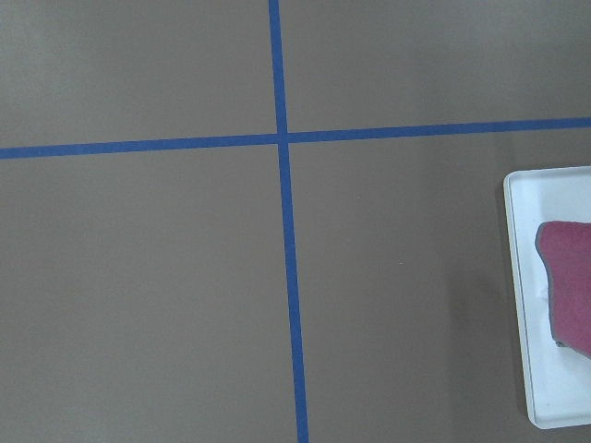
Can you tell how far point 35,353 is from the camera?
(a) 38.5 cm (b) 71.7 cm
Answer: (a)
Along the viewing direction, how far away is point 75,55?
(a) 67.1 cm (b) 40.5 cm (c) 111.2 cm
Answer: (b)
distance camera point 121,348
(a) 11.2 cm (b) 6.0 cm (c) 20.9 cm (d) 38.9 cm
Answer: (d)
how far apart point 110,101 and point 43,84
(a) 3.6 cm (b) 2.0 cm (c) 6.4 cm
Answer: (c)
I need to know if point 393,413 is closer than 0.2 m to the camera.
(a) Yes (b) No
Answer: (b)
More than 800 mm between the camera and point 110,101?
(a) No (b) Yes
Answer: (a)
